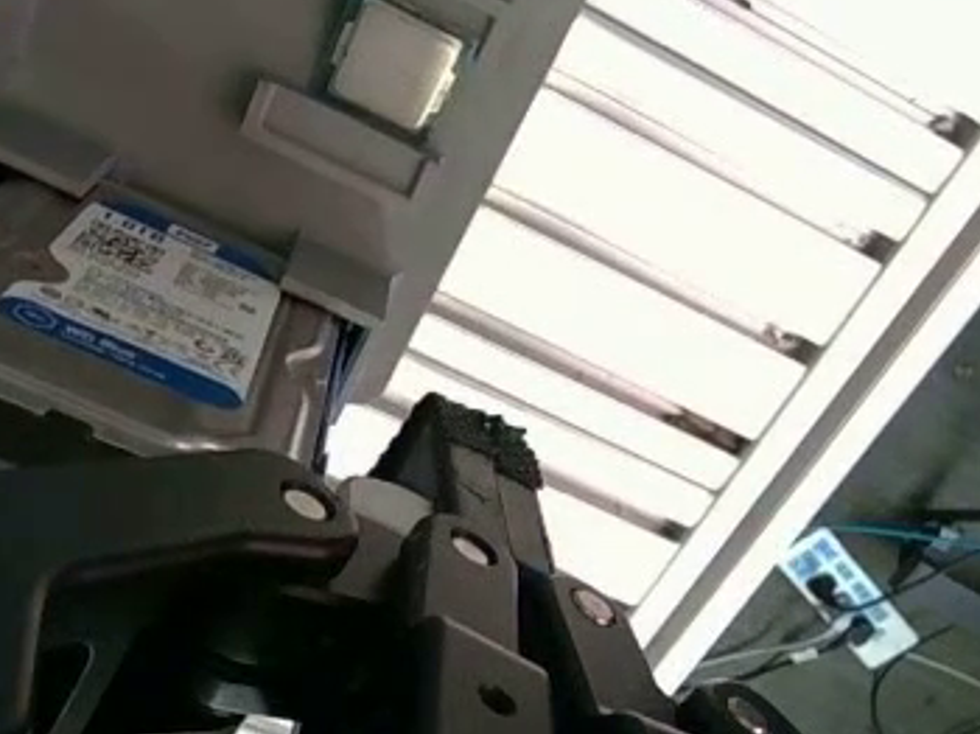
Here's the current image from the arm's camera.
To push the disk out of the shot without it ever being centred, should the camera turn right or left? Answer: right
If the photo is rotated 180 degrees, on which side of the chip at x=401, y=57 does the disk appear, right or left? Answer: right
